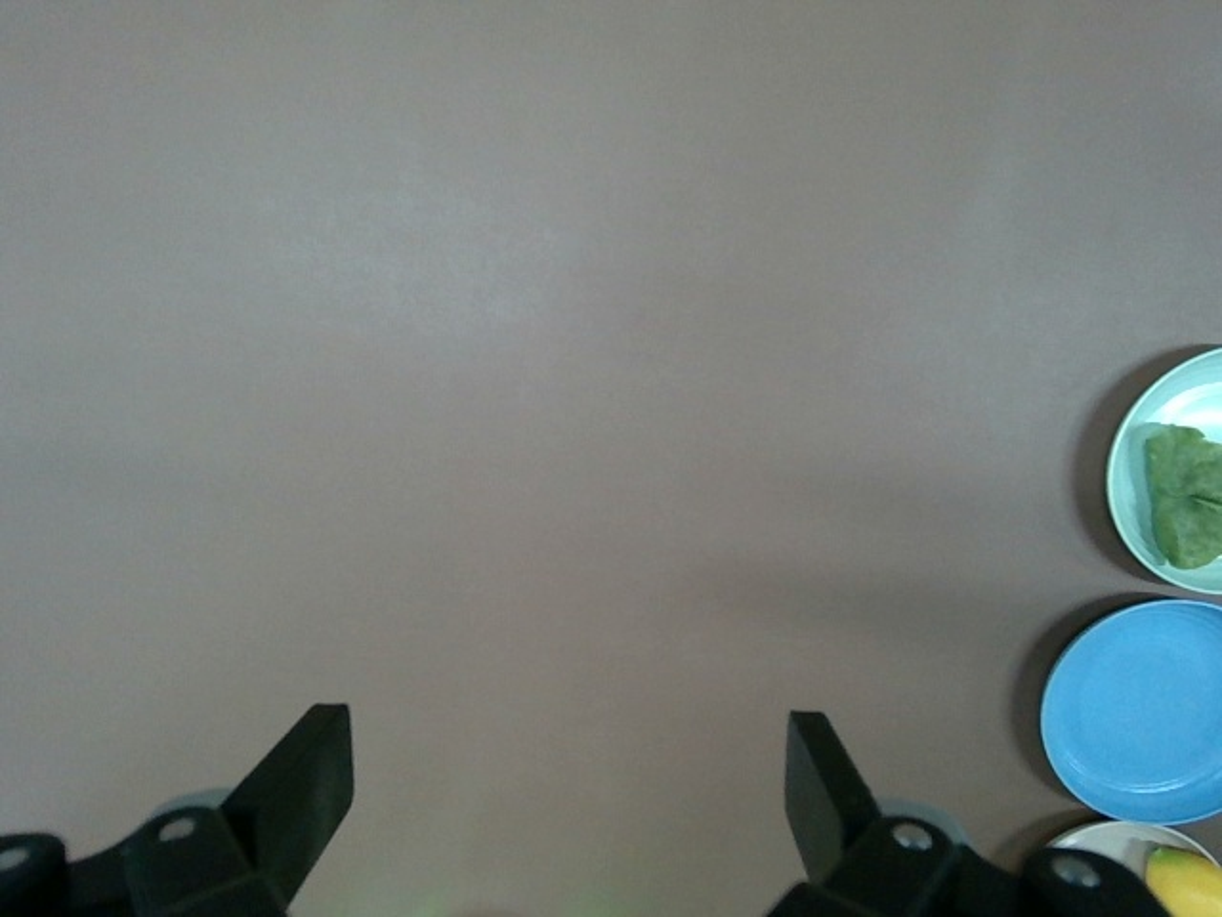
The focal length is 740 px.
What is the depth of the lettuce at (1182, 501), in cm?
58.7
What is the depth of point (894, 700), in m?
0.636
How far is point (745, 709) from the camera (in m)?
0.645
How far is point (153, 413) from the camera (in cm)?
63.5
